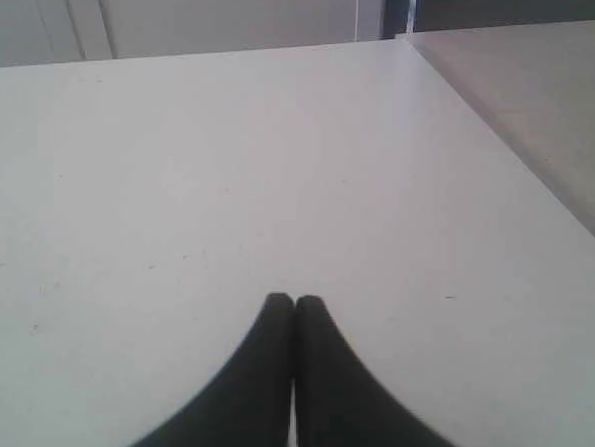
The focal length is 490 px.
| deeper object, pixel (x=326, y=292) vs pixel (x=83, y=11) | pixel (x=83, y=11) |
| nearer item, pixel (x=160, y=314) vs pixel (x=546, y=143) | pixel (x=160, y=314) |
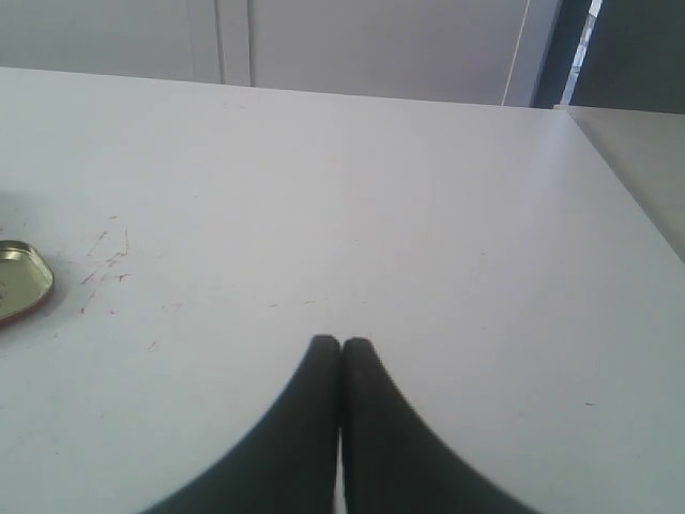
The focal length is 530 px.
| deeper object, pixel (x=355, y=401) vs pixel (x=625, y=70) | pixel (x=625, y=70) |
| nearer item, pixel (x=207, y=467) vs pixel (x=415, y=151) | pixel (x=207, y=467) |
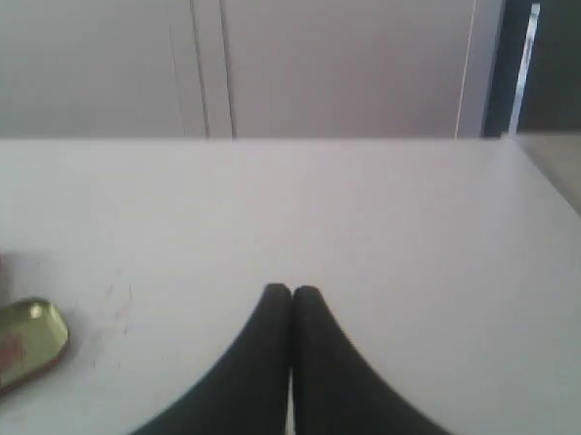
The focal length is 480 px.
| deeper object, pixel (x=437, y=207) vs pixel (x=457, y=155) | pixel (x=457, y=155) |
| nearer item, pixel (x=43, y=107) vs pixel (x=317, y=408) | pixel (x=317, y=408) |
